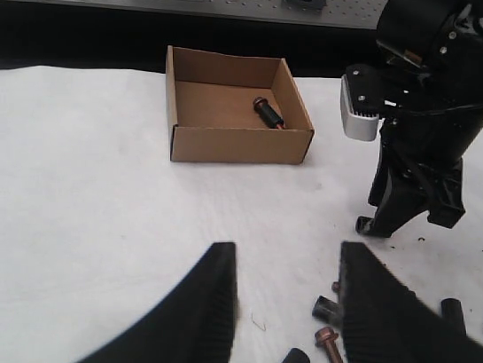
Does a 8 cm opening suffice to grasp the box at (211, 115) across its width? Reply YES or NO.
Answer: NO
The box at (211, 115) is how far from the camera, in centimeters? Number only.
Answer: 52.9
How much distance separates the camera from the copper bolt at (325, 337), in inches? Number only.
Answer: 13.6
